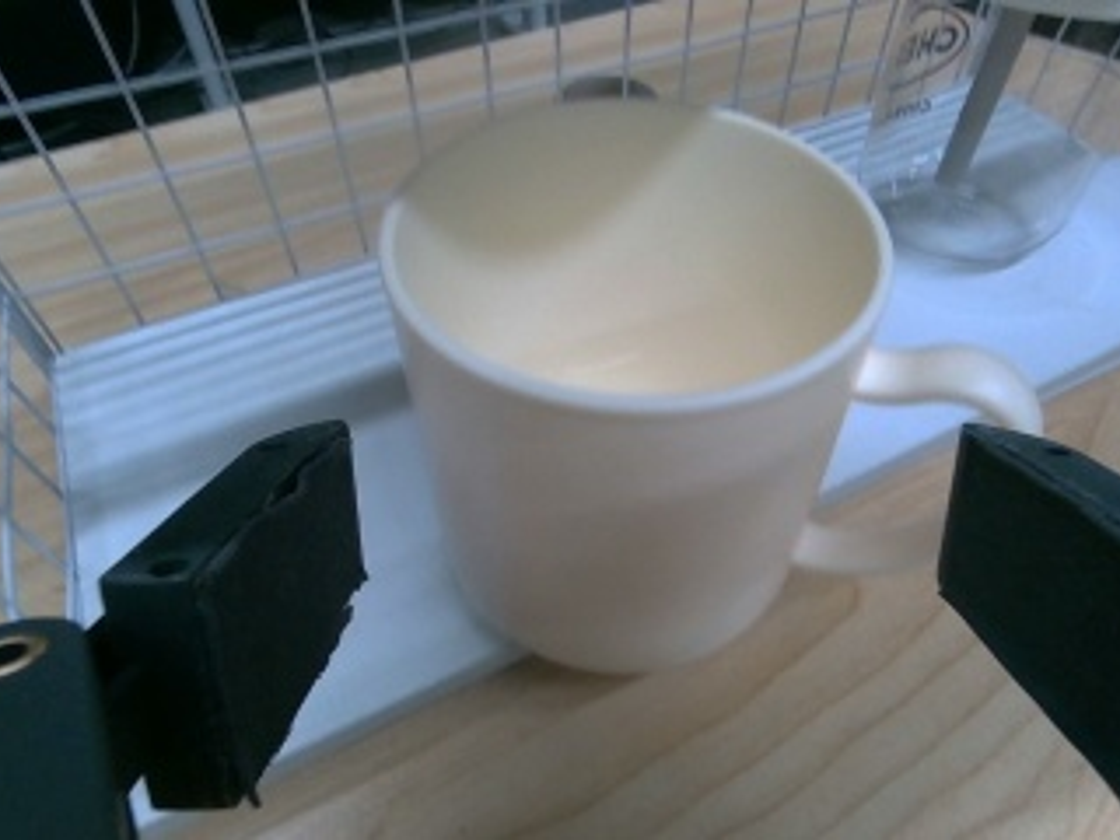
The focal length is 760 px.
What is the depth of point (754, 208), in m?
0.15
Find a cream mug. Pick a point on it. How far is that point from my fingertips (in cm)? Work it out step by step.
Where the fingertips would meet: pixel (639, 470), depth ≈ 11.4 cm
Cream mug: pixel (638, 253), depth ≈ 17.3 cm
Forward = object depth - fingertip depth = 17.3 - 11.4 = 5.9 cm
Right of the fingertips ≈ 0.5 cm
Down from the fingertips ≈ -4.5 cm
Total distance = √(forward² + right² + down²) = √(5.9² + 0.5² + (-4.5)²) = 7.4 cm
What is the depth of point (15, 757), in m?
0.05
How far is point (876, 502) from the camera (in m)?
0.22
